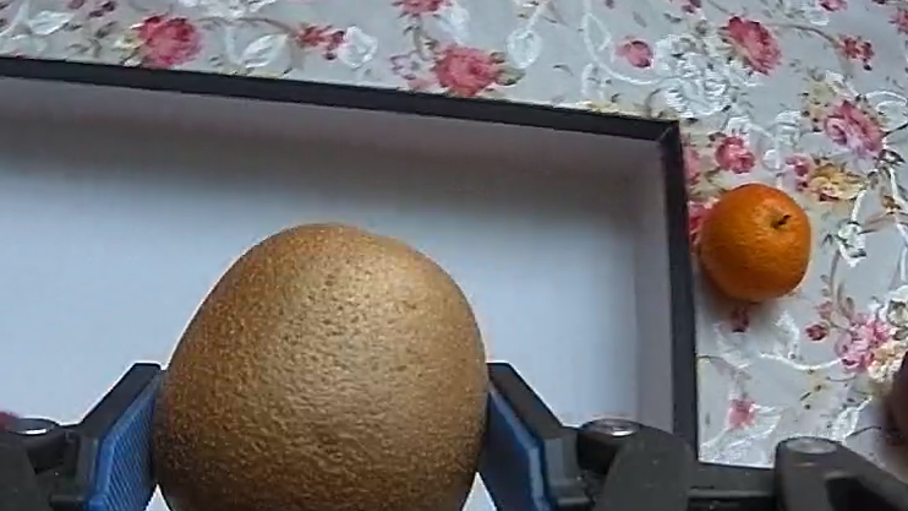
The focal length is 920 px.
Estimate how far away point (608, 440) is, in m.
0.100
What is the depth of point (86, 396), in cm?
27.8
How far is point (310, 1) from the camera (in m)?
0.351
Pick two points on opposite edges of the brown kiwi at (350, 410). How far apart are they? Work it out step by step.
True size ≈ 4.4 cm
Edge pixels: (173, 357), (479, 449)
Apparent size = sqrt((479 - 173)^2 + (449 - 357)^2) = 320 px
